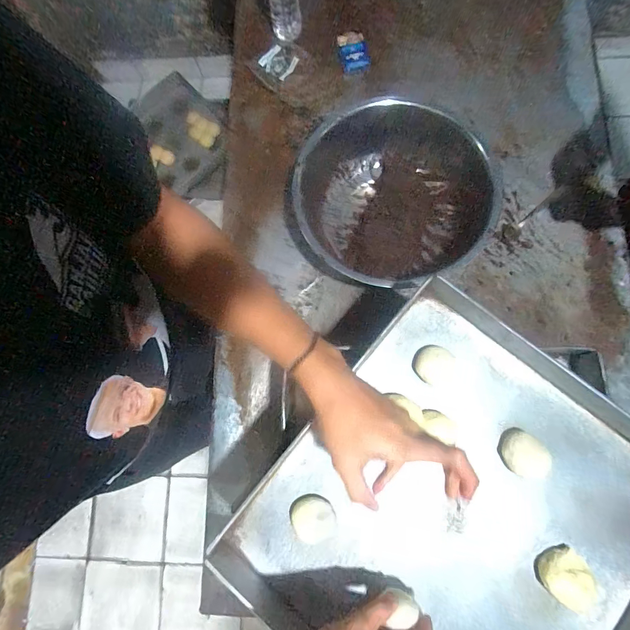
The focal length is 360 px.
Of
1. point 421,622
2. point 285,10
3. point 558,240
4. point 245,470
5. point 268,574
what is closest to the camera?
point 421,622

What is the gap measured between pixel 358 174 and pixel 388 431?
601 mm

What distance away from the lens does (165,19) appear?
1578 mm

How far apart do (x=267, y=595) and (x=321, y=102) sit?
0.918 meters

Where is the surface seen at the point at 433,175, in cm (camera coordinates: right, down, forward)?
(24.6, -28.9, 74.5)

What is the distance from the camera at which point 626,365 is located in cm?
66.4

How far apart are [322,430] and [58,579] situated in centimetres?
161.3

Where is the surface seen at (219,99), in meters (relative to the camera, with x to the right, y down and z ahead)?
(-0.436, -0.979, 1.639)

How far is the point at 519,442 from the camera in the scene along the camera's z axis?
46.8 centimetres

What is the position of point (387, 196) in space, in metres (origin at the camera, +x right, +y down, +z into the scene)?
(0.154, -0.252, 0.763)

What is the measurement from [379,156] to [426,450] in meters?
0.637

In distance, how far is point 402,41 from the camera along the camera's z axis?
3.253 feet

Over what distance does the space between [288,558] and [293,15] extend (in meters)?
1.095

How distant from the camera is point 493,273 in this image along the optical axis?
736 millimetres

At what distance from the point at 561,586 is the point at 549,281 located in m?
0.522

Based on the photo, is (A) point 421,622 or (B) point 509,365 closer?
(A) point 421,622

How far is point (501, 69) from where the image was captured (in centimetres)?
87.6

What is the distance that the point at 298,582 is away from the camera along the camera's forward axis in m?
0.469

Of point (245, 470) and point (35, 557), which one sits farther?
point (35, 557)

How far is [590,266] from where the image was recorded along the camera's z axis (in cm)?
72.5

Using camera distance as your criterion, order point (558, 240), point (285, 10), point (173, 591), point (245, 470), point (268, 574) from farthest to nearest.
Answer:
point (173, 591) > point (285, 10) > point (558, 240) > point (245, 470) > point (268, 574)

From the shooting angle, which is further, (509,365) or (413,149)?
(413,149)

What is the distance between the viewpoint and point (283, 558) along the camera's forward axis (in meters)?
0.477
